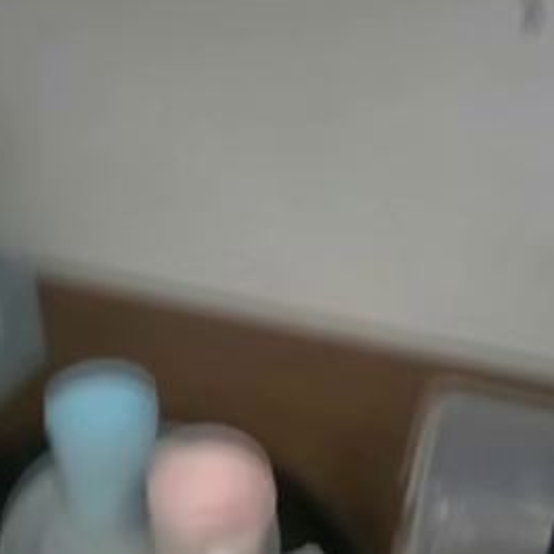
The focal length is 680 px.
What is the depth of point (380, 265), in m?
0.693
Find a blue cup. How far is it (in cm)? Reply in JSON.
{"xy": [103, 391], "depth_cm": 49.4}
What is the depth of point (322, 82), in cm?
63.3
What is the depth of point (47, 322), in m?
0.747
